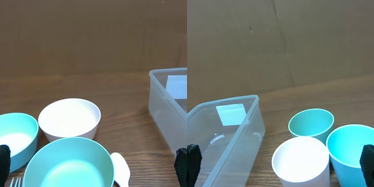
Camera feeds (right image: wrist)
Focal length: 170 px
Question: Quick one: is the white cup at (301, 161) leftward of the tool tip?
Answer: no

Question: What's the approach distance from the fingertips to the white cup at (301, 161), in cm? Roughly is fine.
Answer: 10 centimetres

